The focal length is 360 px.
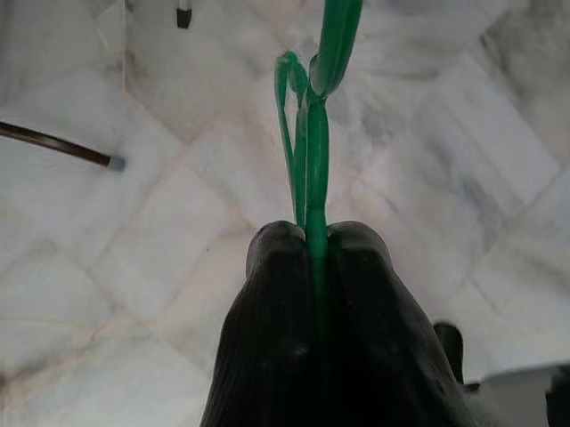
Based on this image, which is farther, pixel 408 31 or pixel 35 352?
pixel 408 31

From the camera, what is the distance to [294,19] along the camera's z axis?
0.74 metres

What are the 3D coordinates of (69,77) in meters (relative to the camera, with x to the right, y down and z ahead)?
(-0.437, -0.272, 0.714)

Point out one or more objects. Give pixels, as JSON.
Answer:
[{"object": "green hanger", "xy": [312, 116]}]

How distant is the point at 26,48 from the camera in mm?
752

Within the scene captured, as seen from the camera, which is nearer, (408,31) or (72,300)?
(72,300)

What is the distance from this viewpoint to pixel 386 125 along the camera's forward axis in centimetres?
71.1

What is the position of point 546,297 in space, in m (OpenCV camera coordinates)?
(0.484, 0.157, 0.674)

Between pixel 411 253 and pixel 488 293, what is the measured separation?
6.31 inches

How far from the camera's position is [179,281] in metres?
0.65

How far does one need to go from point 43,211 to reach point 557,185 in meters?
0.98

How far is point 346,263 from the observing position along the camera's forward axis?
0.07 metres

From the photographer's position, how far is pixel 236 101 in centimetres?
70.2

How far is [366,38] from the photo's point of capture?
752mm

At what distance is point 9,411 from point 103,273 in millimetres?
261

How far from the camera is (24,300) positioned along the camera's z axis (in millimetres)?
626

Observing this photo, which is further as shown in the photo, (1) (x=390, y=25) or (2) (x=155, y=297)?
(1) (x=390, y=25)

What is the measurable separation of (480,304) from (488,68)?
0.48m
